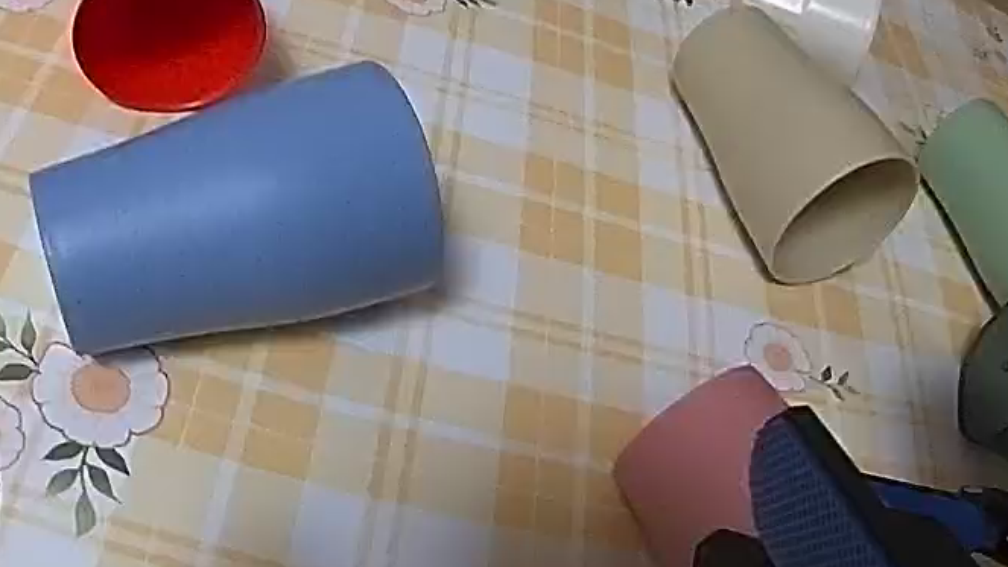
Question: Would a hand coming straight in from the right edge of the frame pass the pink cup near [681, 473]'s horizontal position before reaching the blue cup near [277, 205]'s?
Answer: yes

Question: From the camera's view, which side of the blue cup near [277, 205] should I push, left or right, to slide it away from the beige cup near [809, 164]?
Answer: right

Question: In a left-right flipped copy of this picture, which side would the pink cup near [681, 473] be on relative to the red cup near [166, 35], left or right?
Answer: left

